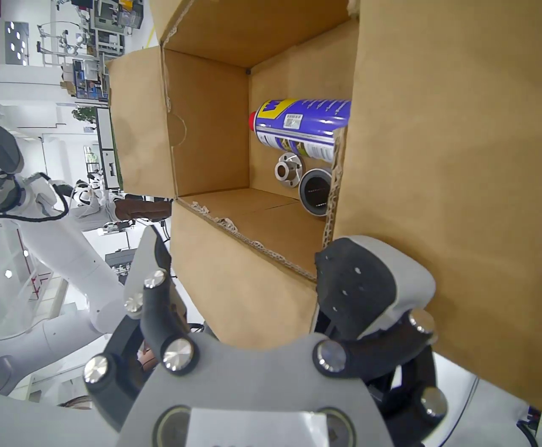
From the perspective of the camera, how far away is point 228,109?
37.8cm

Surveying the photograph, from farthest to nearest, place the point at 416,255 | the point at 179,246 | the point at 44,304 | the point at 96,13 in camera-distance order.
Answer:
the point at 44,304
the point at 96,13
the point at 179,246
the point at 416,255

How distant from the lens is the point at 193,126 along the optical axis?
13.85 inches

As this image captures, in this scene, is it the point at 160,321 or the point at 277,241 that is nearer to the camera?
the point at 160,321

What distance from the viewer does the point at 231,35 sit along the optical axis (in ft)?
0.820

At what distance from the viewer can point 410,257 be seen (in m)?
0.078

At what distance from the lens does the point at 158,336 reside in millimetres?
65

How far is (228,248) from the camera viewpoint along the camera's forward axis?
7.84 inches

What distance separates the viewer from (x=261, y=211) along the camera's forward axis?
271 mm

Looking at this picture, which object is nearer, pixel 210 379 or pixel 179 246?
pixel 210 379

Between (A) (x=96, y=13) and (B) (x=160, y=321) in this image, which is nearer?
(B) (x=160, y=321)

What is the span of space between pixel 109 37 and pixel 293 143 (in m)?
6.847

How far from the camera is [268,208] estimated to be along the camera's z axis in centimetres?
28.7

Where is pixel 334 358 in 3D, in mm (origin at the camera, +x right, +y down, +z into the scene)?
(21, 39, 55)

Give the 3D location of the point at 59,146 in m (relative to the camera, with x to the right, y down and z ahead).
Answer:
(-4.907, -1.798, 4.813)

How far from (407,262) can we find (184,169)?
1.160 feet

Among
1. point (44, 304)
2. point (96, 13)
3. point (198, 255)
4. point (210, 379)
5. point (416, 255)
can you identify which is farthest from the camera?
point (44, 304)

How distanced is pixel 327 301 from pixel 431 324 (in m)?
0.038

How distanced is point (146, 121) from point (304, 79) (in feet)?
0.880

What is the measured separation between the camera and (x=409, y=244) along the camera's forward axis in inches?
3.40

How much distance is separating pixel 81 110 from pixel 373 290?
7083 millimetres

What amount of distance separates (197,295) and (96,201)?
2.498 meters

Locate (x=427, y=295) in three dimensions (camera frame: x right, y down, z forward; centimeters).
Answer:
(6.2, 2.8, 7.1)
